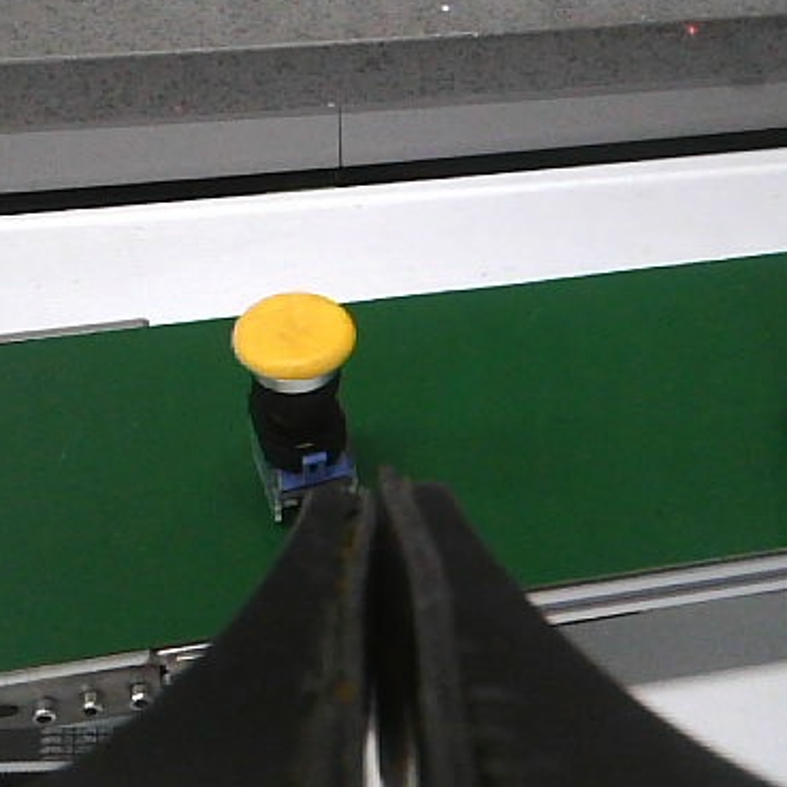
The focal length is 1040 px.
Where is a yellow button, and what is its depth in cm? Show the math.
Position in the image: (295, 335)
Edges: (233, 335), (355, 335)
Span in the image = 355 − 233 = 122 px
Real span ≈ 3.7 cm
Distance from the camera = focal length × real span ÷ span in the image = 1040 × 3.7 ÷ 122 = 31.5 cm
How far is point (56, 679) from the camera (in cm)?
31.5
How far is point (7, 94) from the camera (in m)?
0.557
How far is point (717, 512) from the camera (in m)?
0.360
